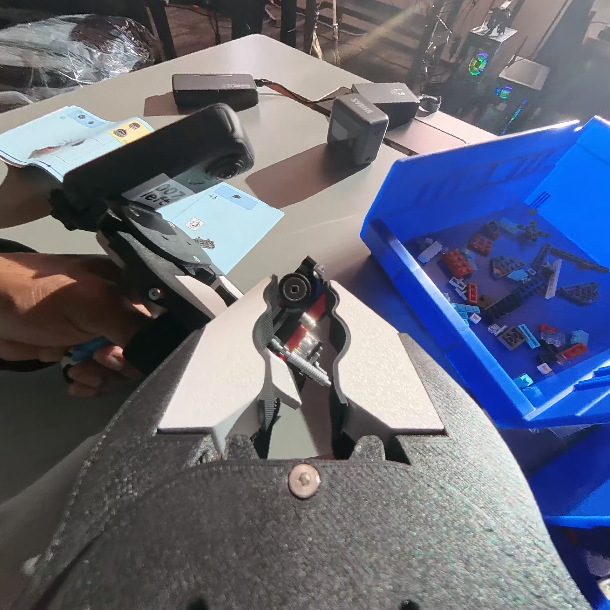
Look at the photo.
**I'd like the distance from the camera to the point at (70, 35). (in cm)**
69.2 cm

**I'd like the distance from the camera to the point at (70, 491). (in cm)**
16.9 cm

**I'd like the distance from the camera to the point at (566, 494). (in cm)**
14.8 cm

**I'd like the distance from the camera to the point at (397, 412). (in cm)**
6.8 cm

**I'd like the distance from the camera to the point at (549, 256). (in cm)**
31.5 cm

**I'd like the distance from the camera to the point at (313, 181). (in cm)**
34.5 cm

